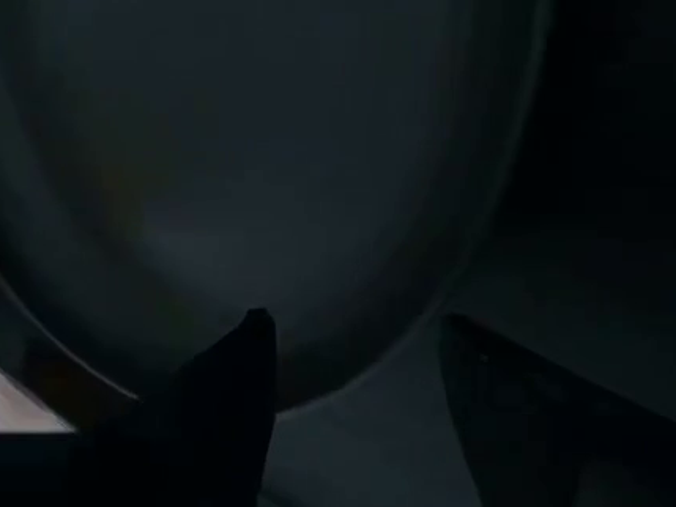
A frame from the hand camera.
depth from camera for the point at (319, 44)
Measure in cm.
The point at (319, 44) sits about 13.8 cm away.
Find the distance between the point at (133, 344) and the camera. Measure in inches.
The camera is 8.0 in from the point at (133, 344).
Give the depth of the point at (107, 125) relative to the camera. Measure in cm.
I'd say 19.7 cm.
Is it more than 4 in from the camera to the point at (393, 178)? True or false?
true
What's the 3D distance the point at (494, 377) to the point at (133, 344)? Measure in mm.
Around 162 mm.
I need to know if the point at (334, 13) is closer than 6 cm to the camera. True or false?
false
